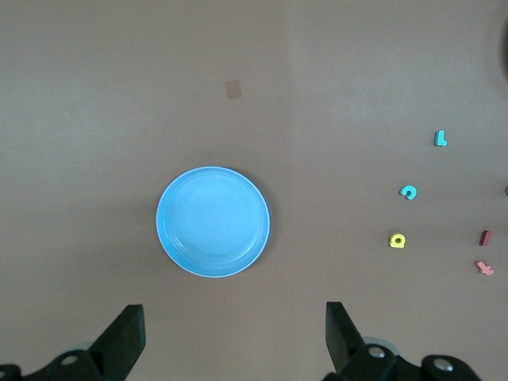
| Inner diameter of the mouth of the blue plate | 18.8 cm |
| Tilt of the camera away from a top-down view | 9° |
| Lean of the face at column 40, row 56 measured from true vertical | 90° |
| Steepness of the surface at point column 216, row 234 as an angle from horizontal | 1° |
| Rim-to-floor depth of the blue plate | 1.8 cm |
